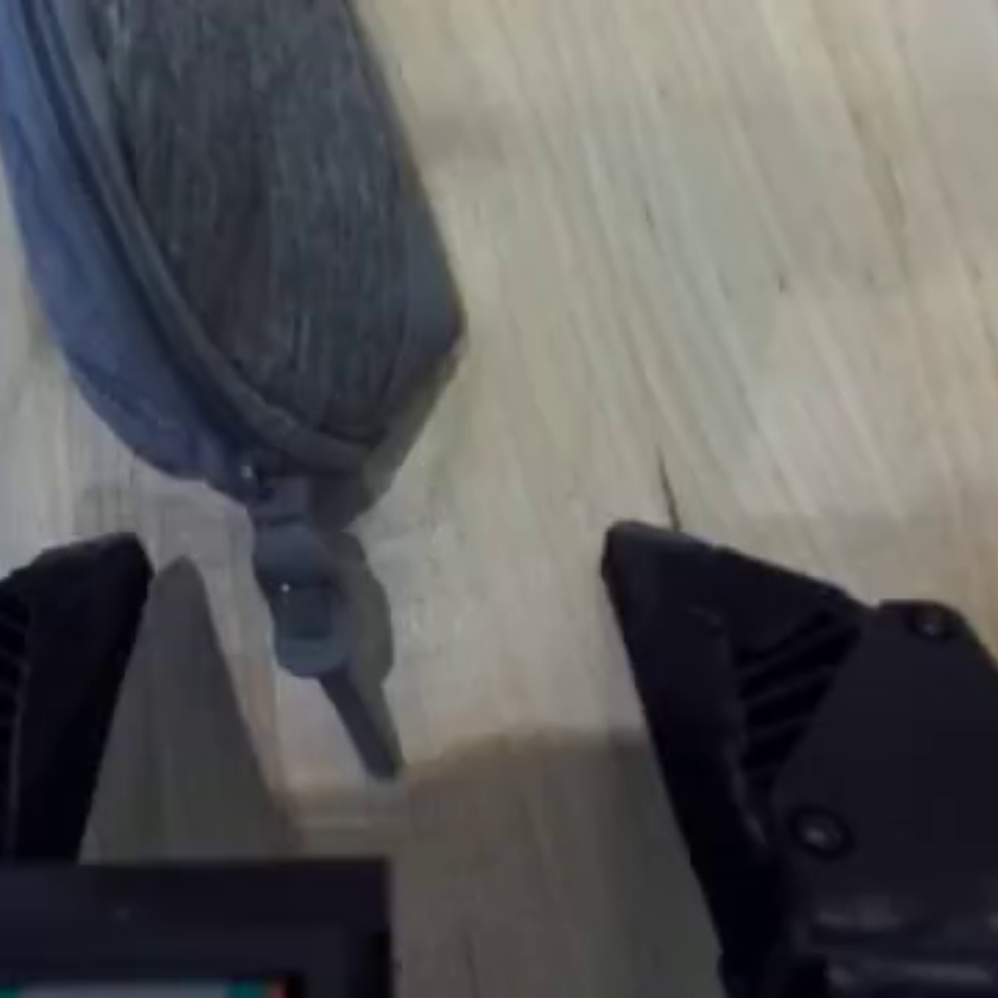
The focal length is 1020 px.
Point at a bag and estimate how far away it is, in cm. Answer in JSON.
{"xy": [234, 223], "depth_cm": 16.8}
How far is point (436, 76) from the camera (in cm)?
23.7
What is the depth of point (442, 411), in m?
0.221
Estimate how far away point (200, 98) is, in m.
0.165
